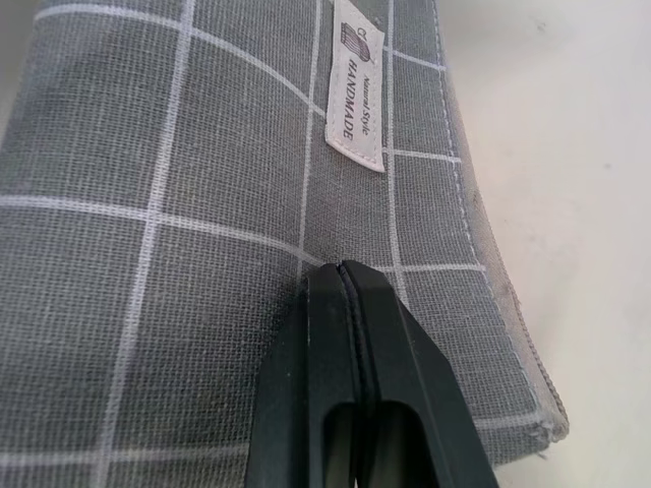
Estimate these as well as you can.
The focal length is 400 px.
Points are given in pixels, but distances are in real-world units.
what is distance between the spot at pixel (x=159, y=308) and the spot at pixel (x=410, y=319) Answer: Approx. 4.6 centimeters.
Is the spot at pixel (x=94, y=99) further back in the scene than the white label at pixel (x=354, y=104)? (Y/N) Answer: N.
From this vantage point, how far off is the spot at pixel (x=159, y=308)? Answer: Approx. 7.3 centimeters.
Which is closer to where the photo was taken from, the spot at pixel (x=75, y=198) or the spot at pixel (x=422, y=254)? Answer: The spot at pixel (x=75, y=198).
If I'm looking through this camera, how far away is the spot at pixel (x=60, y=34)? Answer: Approx. 8.0 centimeters.
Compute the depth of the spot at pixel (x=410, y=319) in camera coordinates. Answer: Approx. 7.2 centimeters.
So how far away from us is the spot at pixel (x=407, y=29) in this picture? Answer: Approx. 13.8 centimeters.
